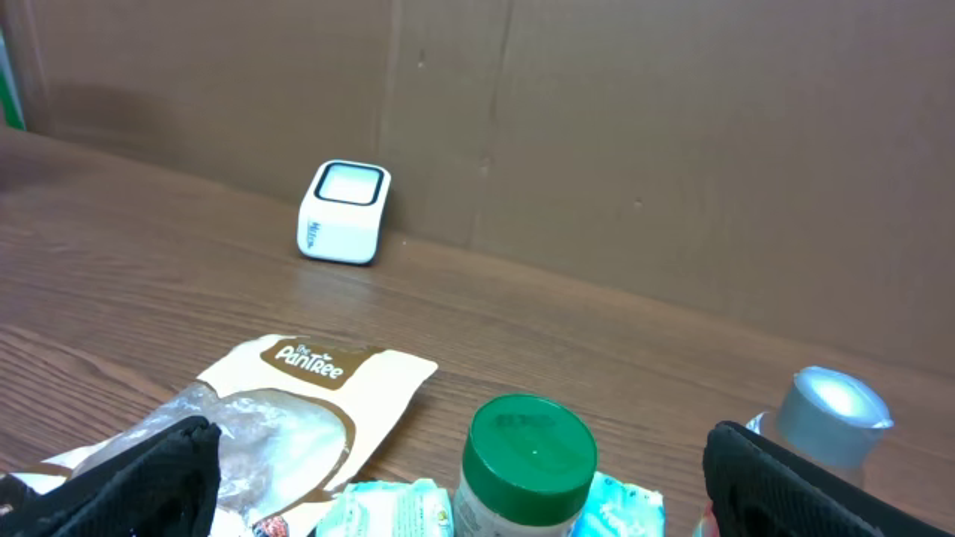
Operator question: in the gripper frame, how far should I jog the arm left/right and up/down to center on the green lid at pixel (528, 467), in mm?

The in-plane displacement from the gripper axis to the green lid at pixel (528, 467) amounts to 25 millimetres right and 107 millimetres down.

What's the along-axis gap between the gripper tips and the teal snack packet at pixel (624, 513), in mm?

About 121 millimetres along the axis.

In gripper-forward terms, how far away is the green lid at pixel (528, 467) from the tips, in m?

That'd be 0.09 metres.

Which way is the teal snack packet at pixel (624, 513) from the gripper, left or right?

Right, judging by the image.

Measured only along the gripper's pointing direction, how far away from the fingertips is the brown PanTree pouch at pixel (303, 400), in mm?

Approximately 172 millimetres.

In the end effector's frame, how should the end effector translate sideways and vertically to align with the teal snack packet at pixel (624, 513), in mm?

The gripper should go 86 millimetres right and 173 millimetres down.

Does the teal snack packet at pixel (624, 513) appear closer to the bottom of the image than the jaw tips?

Yes.

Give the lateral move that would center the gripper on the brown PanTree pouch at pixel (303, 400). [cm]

That's 11 centimetres left.

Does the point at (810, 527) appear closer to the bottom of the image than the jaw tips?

Yes.

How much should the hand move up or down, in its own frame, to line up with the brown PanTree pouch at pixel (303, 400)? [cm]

Move the gripper 13 centimetres down.

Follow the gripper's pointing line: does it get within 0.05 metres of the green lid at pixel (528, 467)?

No

